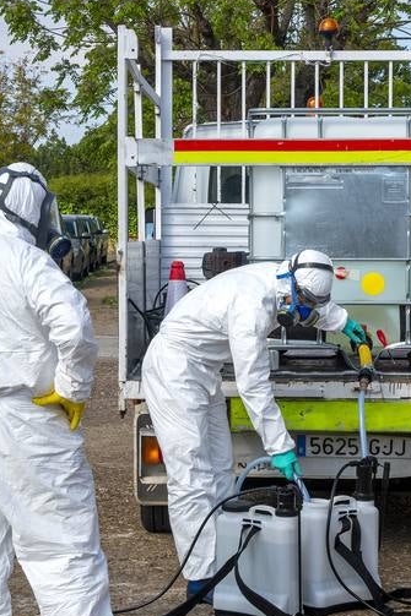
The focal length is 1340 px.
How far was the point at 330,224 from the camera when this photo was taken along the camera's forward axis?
22.0 feet

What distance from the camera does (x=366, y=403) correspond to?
614 centimetres

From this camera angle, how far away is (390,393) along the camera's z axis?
241 inches

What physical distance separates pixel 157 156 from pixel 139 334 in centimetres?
93

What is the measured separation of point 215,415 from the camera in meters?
6.08

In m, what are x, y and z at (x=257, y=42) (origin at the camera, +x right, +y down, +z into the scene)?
(0.69, -3.59, 17.92)

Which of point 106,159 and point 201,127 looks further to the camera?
point 106,159

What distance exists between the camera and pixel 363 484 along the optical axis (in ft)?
18.6

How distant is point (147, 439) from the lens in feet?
20.9

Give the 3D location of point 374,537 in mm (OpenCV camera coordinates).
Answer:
(702, 949, 5608)

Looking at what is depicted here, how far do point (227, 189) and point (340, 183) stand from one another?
2235mm

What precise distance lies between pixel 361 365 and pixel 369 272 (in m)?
0.60

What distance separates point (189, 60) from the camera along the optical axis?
8.55 m

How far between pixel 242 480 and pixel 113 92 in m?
15.4

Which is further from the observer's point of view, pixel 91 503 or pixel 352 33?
pixel 352 33

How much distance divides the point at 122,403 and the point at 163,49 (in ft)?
9.90

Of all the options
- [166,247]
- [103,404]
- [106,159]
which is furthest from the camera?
[106,159]

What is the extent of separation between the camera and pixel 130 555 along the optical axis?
671 cm

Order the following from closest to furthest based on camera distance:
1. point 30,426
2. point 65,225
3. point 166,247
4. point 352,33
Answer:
point 30,426 → point 166,247 → point 352,33 → point 65,225

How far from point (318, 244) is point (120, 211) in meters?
1.05

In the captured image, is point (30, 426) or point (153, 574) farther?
point (153, 574)

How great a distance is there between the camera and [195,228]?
8.32 m

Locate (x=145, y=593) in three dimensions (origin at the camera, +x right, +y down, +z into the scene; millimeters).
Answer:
(-265, 1261, 6026)
